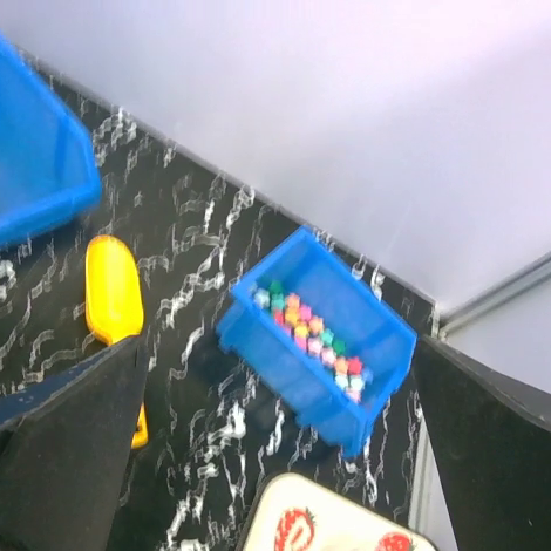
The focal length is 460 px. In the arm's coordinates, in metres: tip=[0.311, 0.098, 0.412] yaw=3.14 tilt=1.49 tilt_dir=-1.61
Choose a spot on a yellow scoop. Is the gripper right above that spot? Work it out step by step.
Yellow scoop: at (114, 313)
Spot straight below the gripper: (114, 519)
Error right in the picture ≈ -0.045 m
Error up in the picture ≈ 0.196 m
Picture right, in the arm's axes = (cos(yaw), sin(yaw)) = (cos(3.14), sin(3.14)) = (-1.000, 0.002)
Picture up, in the arm's axes = (-sin(yaw), cos(yaw)) = (-0.002, -1.000)
Move = error right · picture right + error up · picture up = -0.045 · (-1.000, 0.002) + 0.196 · (-0.002, -1.000) = (0.045, -0.196) m
Goal = tip + move = (0.311, 0.098) + (0.045, -0.196) = (0.356, -0.098) m
Distance to move = √(0.045² + (-0.196)²) = 0.201 m
Lined up (within 0.02 m)? 0.201 ≥ 0.02, so no
